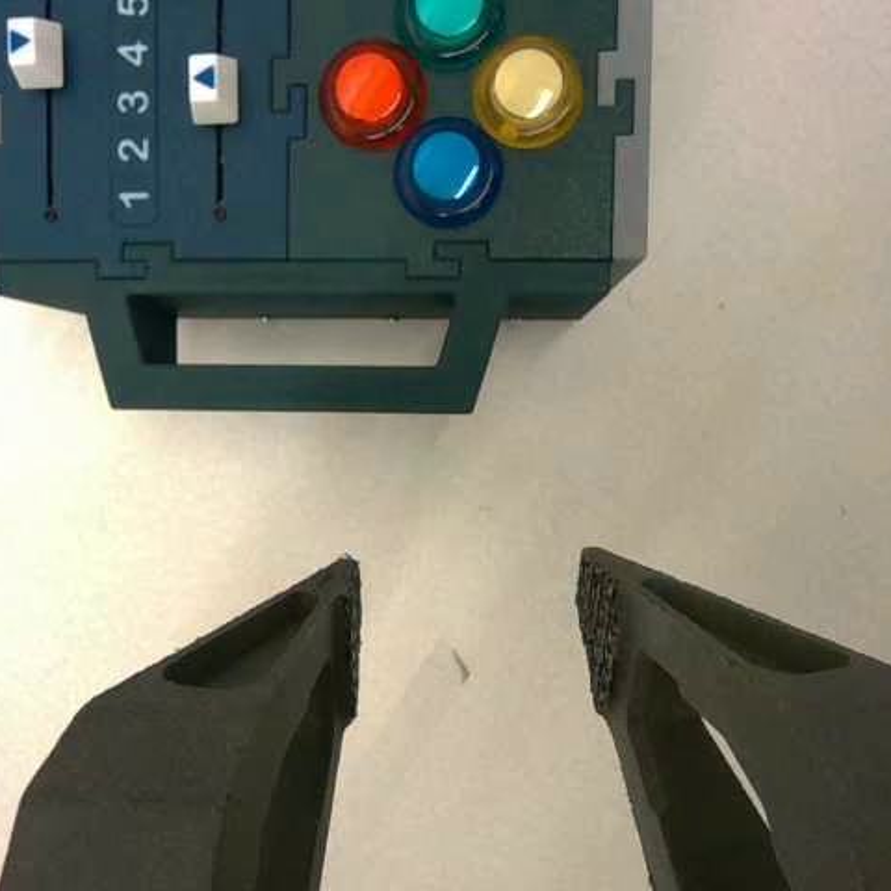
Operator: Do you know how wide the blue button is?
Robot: ~3.1 cm
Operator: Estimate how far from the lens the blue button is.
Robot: ~23.3 cm
